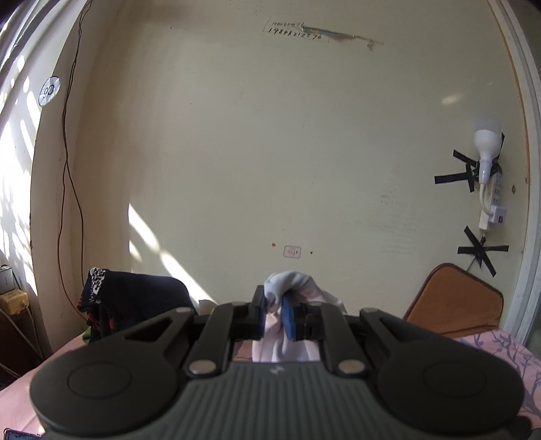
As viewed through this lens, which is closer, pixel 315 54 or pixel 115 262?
pixel 315 54

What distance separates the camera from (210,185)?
50.2 cm

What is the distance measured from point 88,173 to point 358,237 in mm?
663

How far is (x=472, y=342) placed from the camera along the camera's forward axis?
0.468 meters

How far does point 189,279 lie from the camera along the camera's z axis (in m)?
0.530

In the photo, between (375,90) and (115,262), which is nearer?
(375,90)

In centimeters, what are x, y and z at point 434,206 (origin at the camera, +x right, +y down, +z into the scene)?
(37.3, -6.0, 51.5)

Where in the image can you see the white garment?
(287, 284)

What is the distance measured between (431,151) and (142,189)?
0.673 meters

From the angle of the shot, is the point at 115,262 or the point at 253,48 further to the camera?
the point at 115,262

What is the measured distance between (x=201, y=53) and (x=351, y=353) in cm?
60.3

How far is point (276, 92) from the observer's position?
46.7cm

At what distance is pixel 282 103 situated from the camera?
47.4cm

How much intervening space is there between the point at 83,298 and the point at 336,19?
77.2 cm

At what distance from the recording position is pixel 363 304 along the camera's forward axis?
541 mm

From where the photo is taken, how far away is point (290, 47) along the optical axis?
44.2 centimetres

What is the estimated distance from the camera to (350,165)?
0.501 metres

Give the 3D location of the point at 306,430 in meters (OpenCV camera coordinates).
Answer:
(0.006, 0.040, 0.038)
